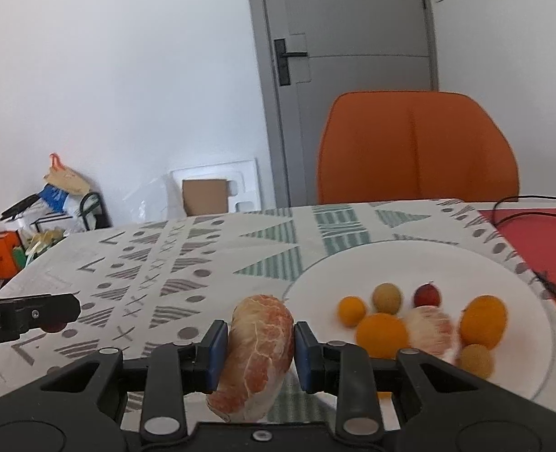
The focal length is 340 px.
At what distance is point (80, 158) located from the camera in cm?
167.6

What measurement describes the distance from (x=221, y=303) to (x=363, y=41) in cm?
151.9

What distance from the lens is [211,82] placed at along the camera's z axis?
1518 mm

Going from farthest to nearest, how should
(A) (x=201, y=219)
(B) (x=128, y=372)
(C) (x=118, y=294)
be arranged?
(A) (x=201, y=219)
(C) (x=118, y=294)
(B) (x=128, y=372)

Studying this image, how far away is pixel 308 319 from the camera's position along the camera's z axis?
0.242m

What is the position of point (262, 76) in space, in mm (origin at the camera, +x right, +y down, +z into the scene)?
(-67, -706, 1495)

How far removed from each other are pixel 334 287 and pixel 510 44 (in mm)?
1098

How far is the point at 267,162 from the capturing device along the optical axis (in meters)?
1.669

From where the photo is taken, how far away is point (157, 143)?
1.644m

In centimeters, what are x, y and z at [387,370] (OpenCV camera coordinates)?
(3.0, 3.9, 8.3)

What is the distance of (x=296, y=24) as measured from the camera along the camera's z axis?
138.7 centimetres

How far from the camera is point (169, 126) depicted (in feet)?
5.276

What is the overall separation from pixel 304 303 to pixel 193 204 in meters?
1.537

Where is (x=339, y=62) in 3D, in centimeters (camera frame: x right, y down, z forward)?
(29.3, -76.9, 145.2)

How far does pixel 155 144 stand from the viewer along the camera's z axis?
1647 mm

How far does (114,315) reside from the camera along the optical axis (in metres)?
0.294

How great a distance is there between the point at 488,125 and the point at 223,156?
4.178 ft

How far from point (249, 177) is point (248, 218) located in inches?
48.46

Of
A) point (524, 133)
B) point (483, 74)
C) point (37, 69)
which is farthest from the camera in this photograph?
point (37, 69)

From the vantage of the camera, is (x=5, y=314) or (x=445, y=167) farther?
(x=445, y=167)

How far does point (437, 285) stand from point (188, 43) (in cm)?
159.7

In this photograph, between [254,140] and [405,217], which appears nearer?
[405,217]

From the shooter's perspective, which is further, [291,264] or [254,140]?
[254,140]
